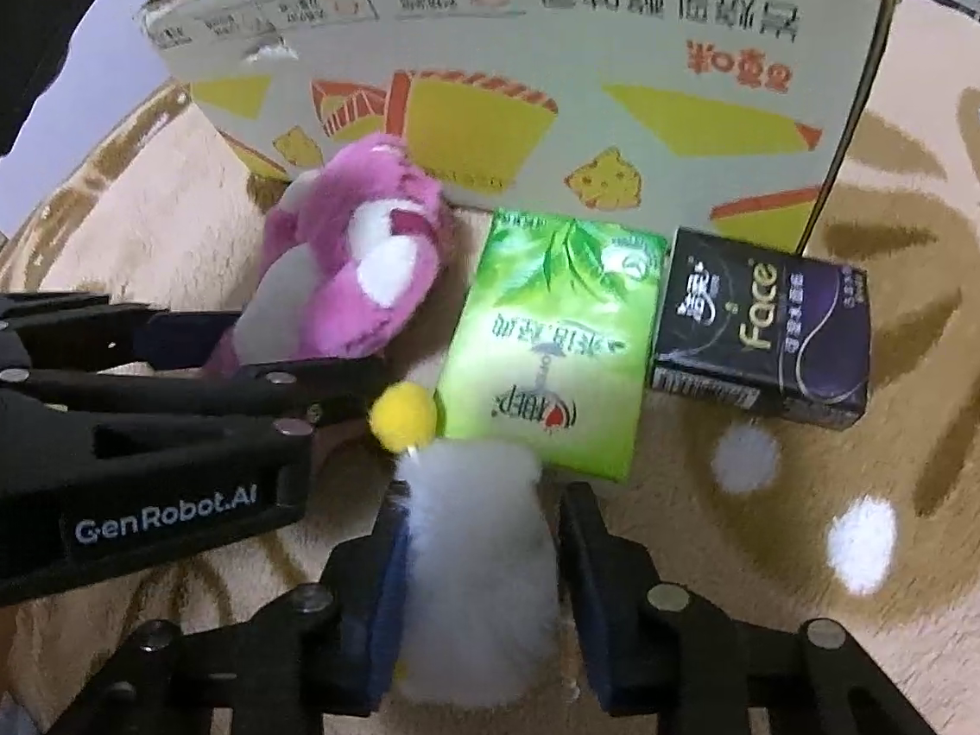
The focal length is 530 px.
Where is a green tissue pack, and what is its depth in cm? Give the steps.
Pixel: (545, 367)
Edge pixels: (460, 317), (648, 360)
Span in pixels = √((648 - 460)² + (360 - 317)²) = 193 px
True span ≈ 5.1 cm
Distance from the camera = focal length · true span / span in pixels = 530 · 5.1 / 193 = 14.0 cm
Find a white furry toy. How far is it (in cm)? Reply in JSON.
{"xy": [483, 558], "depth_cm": 9.9}
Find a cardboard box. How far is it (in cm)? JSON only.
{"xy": [631, 28], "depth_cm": 9.7}
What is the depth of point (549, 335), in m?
0.135
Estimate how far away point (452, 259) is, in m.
0.189
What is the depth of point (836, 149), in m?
0.101
